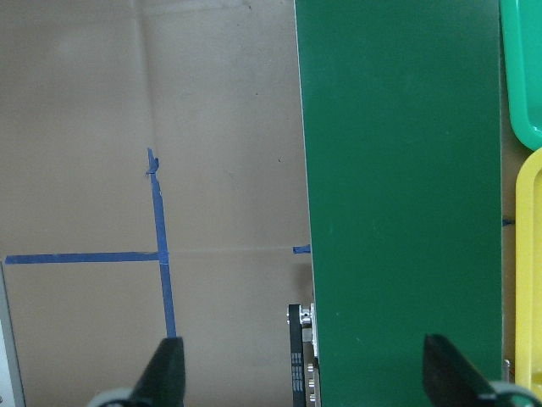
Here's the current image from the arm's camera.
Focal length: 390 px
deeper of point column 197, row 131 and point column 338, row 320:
Point column 197, row 131.
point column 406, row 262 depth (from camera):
31.6 cm.
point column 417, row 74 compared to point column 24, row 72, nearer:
Point column 417, row 74.
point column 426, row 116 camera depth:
29.9 cm.
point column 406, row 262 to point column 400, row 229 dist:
2.8 cm.
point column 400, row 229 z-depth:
31.3 cm.
